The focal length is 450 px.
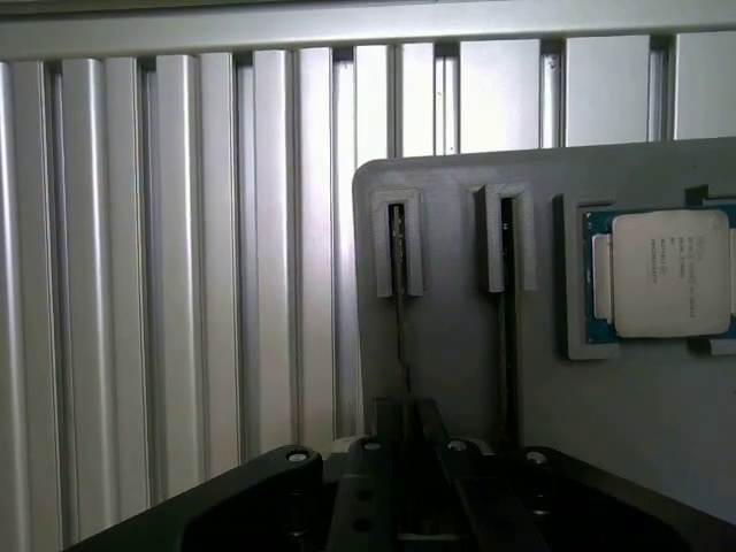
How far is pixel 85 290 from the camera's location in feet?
0.63

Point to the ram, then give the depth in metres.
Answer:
[399, 301], 0.150 metres

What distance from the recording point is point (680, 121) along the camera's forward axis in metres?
0.17

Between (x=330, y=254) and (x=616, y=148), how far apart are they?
113 millimetres

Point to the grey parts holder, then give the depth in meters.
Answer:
(461, 381), 0.167 meters

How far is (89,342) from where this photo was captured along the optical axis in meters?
0.19

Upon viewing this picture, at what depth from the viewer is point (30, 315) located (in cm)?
19.3

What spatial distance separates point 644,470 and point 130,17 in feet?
0.88

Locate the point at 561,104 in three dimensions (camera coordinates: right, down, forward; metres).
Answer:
(0.074, -0.067, 0.171)

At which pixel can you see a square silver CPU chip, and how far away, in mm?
[671,274], 149 mm

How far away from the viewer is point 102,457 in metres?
0.19

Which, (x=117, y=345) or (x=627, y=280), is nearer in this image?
(x=627, y=280)

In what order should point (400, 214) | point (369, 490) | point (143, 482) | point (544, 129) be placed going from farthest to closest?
point (143, 482) > point (544, 129) > point (400, 214) > point (369, 490)

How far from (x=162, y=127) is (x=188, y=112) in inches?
0.49

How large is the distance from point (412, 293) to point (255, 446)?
99 mm

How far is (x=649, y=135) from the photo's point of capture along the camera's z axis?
0.553ft

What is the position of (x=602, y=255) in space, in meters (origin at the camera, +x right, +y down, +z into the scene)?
(0.079, -0.009, 0.151)

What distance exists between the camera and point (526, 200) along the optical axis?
14.3 cm

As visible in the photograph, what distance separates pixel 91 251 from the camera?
0.624ft

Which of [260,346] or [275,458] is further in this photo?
[260,346]
